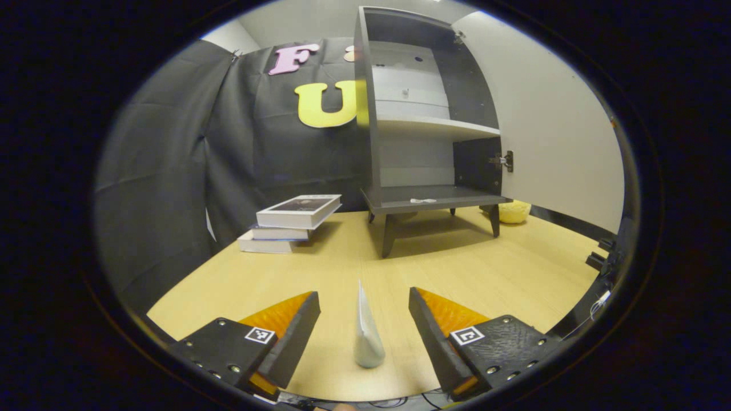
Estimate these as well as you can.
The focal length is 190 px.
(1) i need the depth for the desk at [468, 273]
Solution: approximately 12.3 inches
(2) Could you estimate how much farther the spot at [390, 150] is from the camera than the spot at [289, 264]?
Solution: approximately 7.9 inches
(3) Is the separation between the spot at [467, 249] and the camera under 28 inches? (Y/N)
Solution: Y
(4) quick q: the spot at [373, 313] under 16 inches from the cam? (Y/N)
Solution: Y
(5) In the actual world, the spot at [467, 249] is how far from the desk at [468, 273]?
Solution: approximately 4.7 inches
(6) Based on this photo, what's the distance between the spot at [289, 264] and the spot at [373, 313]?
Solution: approximately 9.8 inches
